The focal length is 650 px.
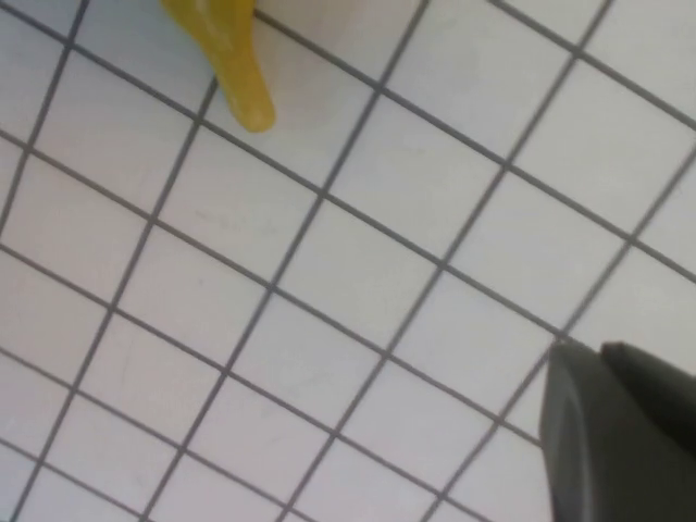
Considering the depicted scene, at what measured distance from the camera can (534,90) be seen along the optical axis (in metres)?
0.217

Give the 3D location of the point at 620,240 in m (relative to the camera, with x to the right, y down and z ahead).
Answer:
(0.098, -0.010, 0.228)

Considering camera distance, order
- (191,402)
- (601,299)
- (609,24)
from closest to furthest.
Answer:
(609,24) < (601,299) < (191,402)

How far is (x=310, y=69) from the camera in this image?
220 mm

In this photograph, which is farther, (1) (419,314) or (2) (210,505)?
(2) (210,505)

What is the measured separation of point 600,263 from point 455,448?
0.091m

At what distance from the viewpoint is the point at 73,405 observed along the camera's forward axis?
0.266 metres

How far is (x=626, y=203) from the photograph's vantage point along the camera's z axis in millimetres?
225

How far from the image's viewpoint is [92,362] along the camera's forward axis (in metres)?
0.259

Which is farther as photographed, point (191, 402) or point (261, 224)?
point (191, 402)

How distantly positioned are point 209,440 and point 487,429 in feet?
0.366

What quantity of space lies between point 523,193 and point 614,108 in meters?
0.039

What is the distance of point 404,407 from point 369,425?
16 millimetres

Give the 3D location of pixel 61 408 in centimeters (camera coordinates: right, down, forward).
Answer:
(-11.2, 5.7, 26.7)

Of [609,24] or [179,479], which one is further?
[179,479]

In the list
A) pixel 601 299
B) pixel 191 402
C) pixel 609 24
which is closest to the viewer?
pixel 609 24

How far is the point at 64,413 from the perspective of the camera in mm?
268

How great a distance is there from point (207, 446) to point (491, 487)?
0.116m

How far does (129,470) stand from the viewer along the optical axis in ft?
0.899

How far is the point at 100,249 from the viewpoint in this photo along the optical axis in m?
0.244

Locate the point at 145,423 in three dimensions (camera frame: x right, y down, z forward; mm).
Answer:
(-78, 63, 266)

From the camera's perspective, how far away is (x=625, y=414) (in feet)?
0.301

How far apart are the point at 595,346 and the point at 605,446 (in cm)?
16.8
